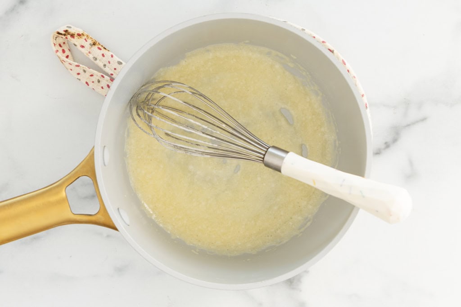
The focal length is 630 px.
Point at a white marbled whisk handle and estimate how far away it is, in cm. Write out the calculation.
Pixel: (350, 188)
Endpoints: (264, 163), (409, 211)
Size in pixels = √((409 − 264)² + (211 − 163)²) = 153 px
Actual size ≈ 9.9 cm
Depth = focal length × actual size / size in pixels = 630 × 9.9 / 153 = 40.8 cm
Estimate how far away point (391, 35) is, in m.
0.53
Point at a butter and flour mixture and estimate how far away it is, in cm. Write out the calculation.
Pixel: (230, 184)
Endpoints: (195, 246), (278, 55)
Size in pixels = √((278 − 195)² + (246 − 55)²) = 208 px
Actual size ≈ 17.4 cm
Depth = focal length × actual size / size in pixels = 630 × 17.4 / 208 = 52.7 cm
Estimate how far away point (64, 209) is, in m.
0.47
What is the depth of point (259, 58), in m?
0.52
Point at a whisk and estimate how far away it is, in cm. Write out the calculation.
Pixel: (237, 142)
Endpoints: (131, 99), (408, 211)
Size in pixels = √((408 − 131)² + (211 − 99)²) = 299 px
Actual size ≈ 23.1 cm
Depth = focal length × actual size / size in pixels = 630 × 23.1 / 299 = 48.7 cm
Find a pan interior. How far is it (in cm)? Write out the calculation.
Pixel: (181, 251)
Endpoints: (178, 275), (285, 23)
Size in pixels = √((285 − 178)² + (275 − 23)²) = 274 px
Actual size ≈ 21.3 cm
Depth = focal length × actual size / size in pixels = 630 × 21.3 / 274 = 49.0 cm
